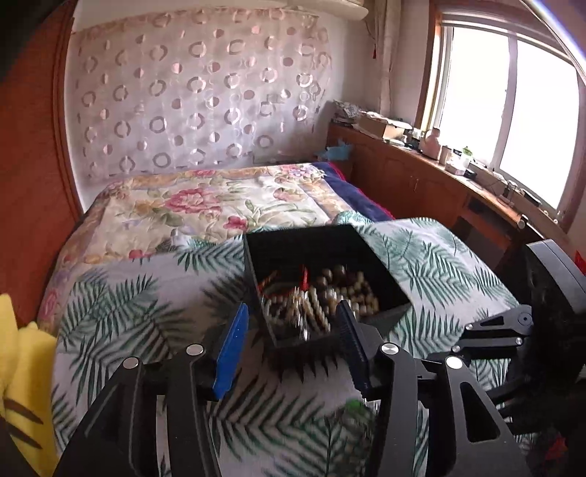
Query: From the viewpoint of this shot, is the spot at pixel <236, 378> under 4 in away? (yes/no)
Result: no
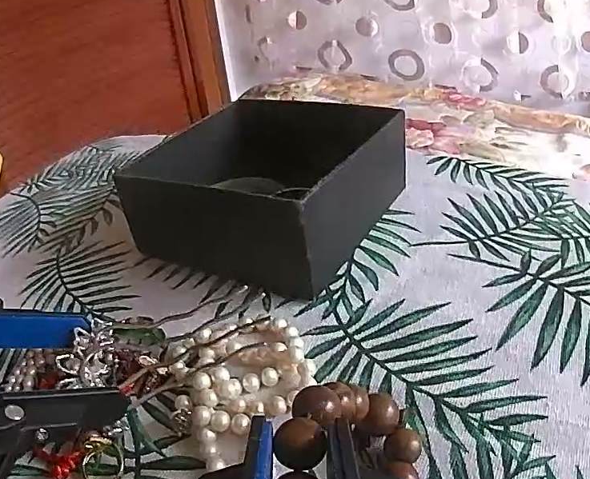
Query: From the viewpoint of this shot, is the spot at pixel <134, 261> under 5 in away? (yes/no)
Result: no
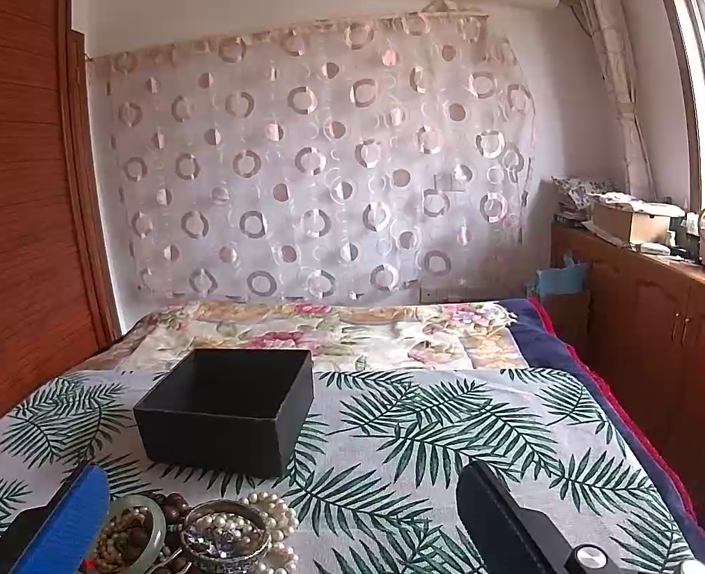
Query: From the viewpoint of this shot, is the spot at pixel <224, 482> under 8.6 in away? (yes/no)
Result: no
